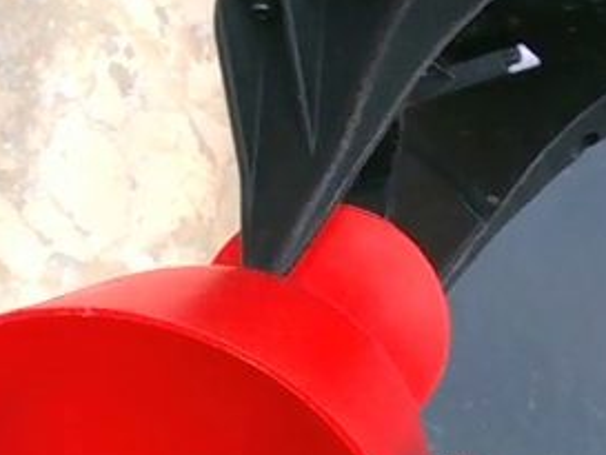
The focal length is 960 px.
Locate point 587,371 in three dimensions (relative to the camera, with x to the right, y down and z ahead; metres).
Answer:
(0.210, 0.106, 0.678)

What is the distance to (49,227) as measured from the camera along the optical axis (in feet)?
1.66

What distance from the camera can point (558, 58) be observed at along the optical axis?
0.27m

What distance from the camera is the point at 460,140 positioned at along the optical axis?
0.28m

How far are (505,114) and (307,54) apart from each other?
0.230ft

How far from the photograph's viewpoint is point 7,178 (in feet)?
1.66

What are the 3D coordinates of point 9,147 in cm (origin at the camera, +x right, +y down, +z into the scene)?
(-14.1, -3.8, 51.3)

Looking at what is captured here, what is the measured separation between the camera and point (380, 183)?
297 millimetres

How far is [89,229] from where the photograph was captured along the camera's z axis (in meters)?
0.52

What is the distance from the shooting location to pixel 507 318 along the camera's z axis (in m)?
0.65

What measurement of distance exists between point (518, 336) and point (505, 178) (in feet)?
1.31

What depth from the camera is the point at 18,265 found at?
490 millimetres

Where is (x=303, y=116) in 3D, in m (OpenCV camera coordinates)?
(0.001, -0.026, 0.231)

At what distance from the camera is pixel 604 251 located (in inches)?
29.46
